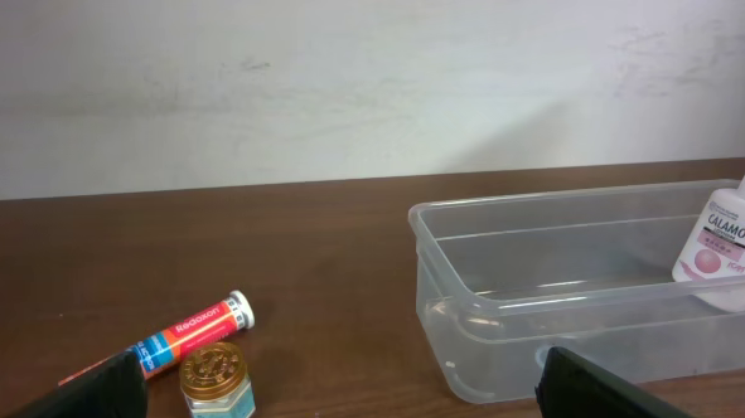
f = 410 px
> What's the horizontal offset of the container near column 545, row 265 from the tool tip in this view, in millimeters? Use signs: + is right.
182
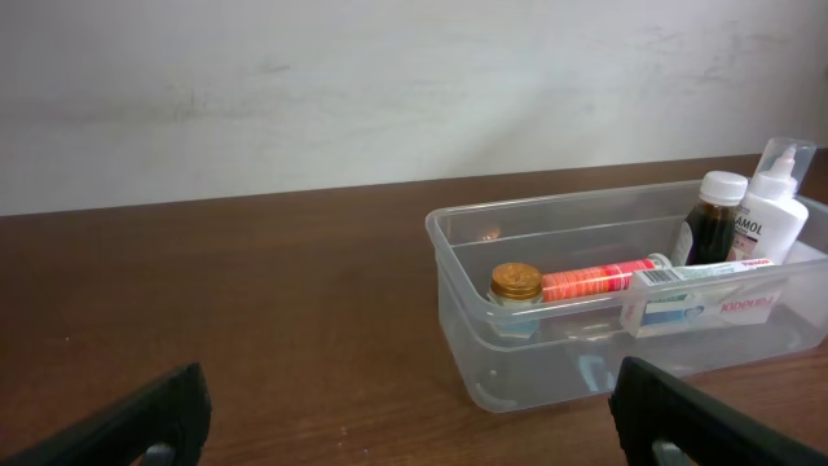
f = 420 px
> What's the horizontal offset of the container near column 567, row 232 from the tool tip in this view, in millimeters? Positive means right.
131
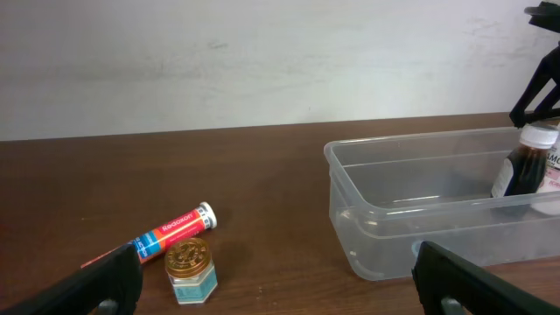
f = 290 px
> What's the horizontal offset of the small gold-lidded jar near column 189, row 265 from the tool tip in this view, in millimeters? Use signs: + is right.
-78
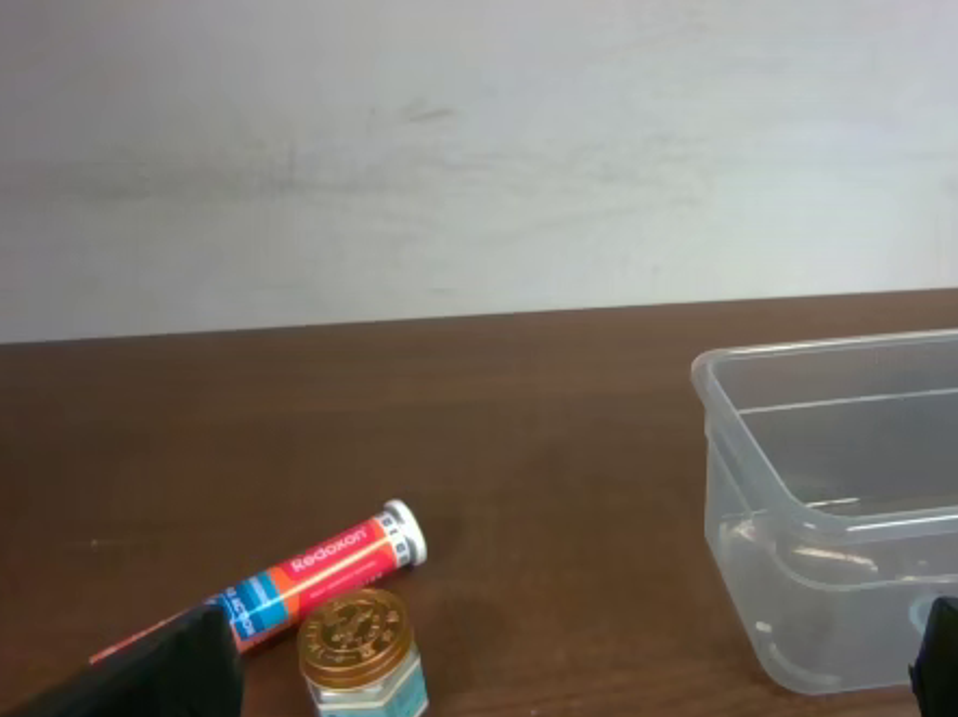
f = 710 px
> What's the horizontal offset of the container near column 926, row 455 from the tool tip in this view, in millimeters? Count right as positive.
182
